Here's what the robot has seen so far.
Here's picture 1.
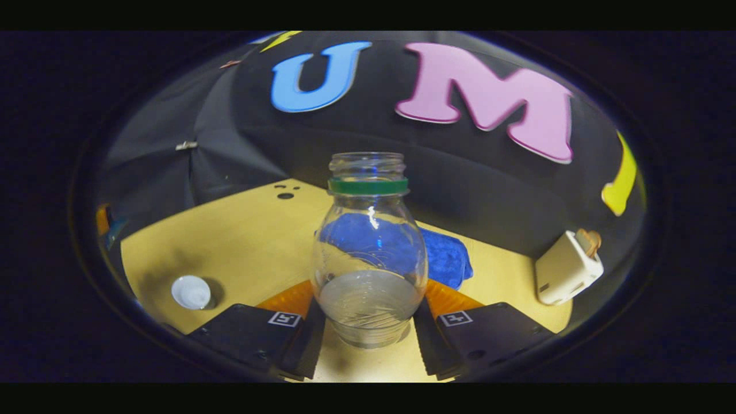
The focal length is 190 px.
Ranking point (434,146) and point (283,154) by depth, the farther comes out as point (283,154).
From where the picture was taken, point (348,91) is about 15 inches away.
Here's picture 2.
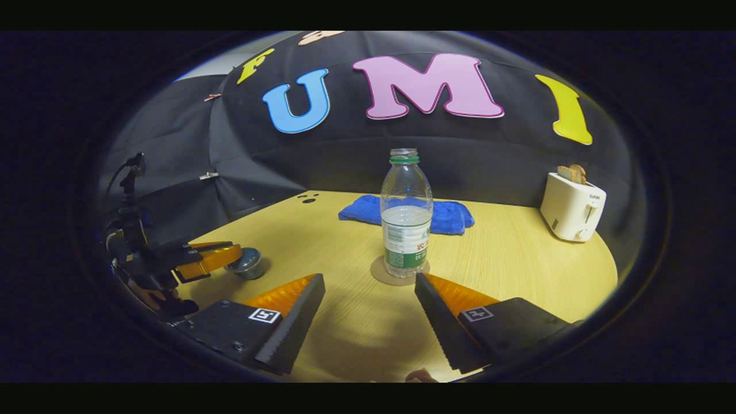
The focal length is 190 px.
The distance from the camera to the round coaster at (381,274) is 12 inches.
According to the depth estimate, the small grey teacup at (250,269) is 11 inches from the camera.
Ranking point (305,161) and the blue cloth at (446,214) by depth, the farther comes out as point (305,161).
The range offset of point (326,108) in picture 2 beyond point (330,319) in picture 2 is 12 inches.
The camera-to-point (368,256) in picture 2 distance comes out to 14 inches.
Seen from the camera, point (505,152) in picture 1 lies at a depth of 13 inches.
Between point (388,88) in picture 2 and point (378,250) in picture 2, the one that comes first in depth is point (378,250) in picture 2.
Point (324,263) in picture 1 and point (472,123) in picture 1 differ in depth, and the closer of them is point (324,263) in picture 1.
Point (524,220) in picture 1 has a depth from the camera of 15 inches.
